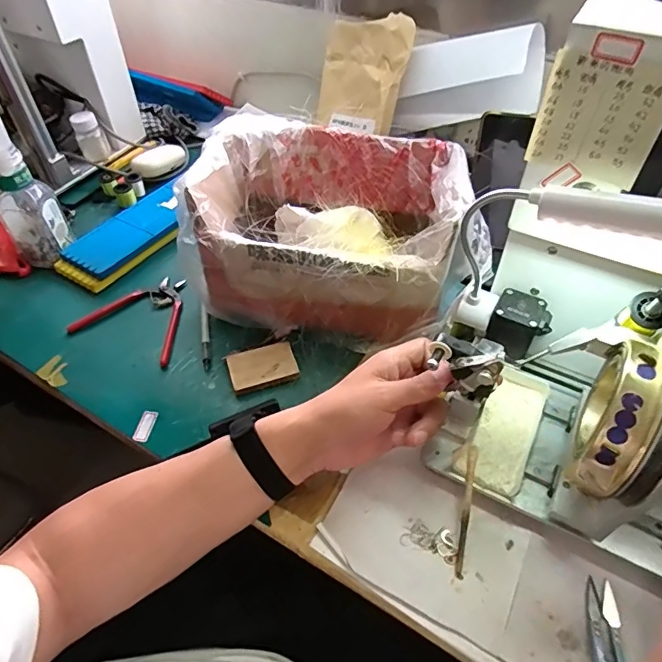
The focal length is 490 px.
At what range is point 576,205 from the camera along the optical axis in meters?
0.307

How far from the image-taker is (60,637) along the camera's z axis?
37.0 centimetres

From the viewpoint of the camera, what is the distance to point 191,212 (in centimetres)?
49.1

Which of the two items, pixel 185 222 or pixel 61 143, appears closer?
pixel 185 222

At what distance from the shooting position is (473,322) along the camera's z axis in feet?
1.589

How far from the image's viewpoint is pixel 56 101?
765mm

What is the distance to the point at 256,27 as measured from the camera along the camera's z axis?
2.820ft

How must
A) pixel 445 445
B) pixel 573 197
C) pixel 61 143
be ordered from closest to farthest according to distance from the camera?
1. pixel 573 197
2. pixel 445 445
3. pixel 61 143

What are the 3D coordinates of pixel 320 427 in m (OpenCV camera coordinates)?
(-0.008, 0.080, 0.406)

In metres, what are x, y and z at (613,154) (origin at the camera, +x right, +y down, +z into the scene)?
(0.190, -0.119, 0.332)

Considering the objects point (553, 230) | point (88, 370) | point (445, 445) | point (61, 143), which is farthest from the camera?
point (61, 143)

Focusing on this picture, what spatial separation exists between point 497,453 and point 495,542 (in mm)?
77

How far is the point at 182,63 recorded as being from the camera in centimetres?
101.3

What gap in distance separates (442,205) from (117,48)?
22.59 inches

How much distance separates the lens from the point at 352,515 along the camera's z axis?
17.25 inches

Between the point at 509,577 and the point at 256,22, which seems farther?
the point at 256,22

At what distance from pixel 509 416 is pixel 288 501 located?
9.03 inches

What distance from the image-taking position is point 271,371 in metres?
0.532

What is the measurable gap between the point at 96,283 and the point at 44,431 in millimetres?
403

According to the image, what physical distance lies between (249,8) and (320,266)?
58.7 centimetres

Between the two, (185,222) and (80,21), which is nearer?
(185,222)

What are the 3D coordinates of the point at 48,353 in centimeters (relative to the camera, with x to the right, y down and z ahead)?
(-31.8, 2.5, 55.5)

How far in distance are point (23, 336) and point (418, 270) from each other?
1.485ft
